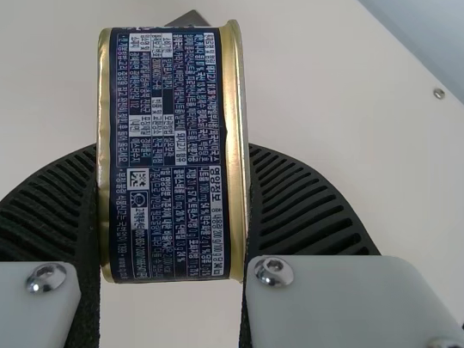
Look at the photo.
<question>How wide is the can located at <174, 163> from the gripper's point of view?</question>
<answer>0.045 meters</answer>
